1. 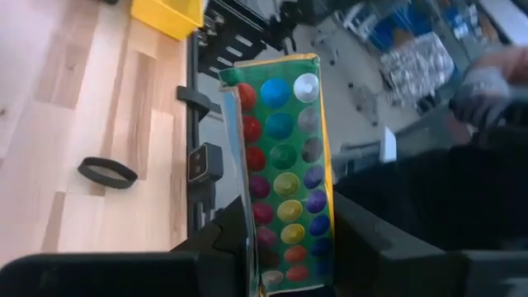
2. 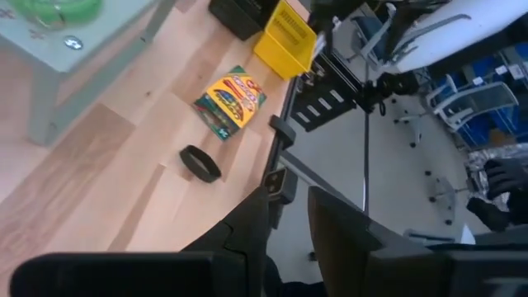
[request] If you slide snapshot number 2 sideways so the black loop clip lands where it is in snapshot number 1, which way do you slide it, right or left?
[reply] Left
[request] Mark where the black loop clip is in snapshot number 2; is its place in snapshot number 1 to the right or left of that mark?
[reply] Left
